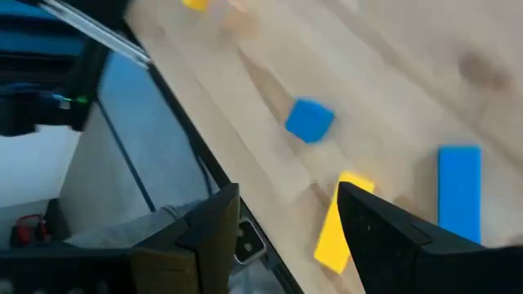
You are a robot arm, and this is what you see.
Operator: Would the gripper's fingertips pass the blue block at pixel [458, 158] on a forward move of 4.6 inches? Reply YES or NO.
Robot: YES.
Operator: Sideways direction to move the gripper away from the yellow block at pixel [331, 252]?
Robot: left
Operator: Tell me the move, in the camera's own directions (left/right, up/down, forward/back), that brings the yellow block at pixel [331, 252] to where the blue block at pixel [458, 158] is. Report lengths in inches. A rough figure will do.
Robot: 3 right, 4 up, 2 back
